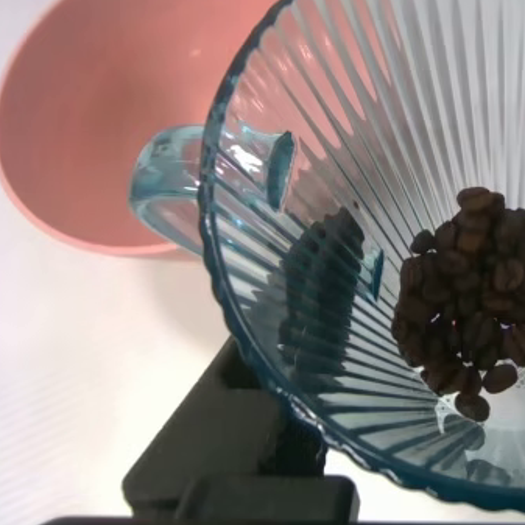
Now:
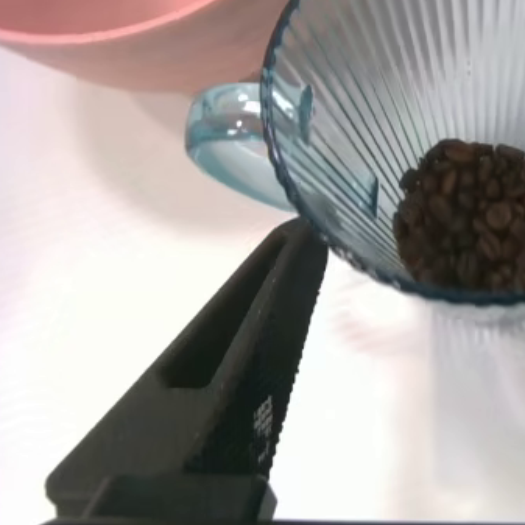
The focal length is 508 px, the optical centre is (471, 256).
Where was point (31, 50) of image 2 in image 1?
[136, 257]
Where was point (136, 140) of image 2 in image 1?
[198, 289]
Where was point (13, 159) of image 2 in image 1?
[99, 317]
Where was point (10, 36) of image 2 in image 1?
[123, 251]
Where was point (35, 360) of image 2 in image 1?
hidden
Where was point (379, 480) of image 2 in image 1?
out of view
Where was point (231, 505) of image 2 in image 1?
on the gripper
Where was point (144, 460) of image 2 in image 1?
on the gripper
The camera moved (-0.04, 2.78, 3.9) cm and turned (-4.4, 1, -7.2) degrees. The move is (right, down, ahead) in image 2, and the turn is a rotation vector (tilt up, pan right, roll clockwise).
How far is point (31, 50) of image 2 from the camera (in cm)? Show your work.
Match in image 1: (136, 257)
Lens distortion: too large to triangulate
Depth by eye: about 13.7 cm
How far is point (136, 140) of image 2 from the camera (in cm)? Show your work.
Match in image 1: (198, 289)
Lens distortion: small
With the camera's turn undone = (198, 289) rotated by (4.4, -1, 7.2) degrees = (187, 215)
Parallax in y = 215 - 140 = 75 px
Pixels from centre = 215 - 256 = -41 px
Depth = (focal length * move down - pixels from centre * move ahead) / parallax = (508 * 2.78 - (-41) * 3.9) / 75 = (1412.24 - (-159.9)) / 75 = 1572.14 / 75 = 21.0 cm
